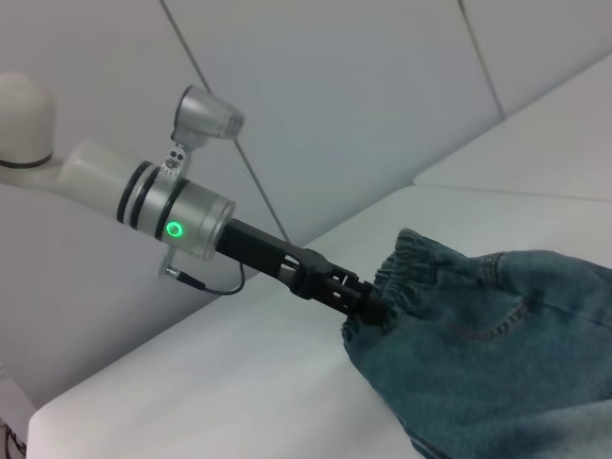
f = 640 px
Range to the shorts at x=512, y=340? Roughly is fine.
43 cm
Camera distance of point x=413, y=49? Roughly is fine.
83 cm
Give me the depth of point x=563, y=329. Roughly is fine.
42 cm
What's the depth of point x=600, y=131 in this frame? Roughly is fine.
72 cm
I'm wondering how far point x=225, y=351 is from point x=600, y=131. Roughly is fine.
47 cm
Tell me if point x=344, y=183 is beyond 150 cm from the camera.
no
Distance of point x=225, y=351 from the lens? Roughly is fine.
66 cm
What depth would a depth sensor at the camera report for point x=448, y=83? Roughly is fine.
86 cm
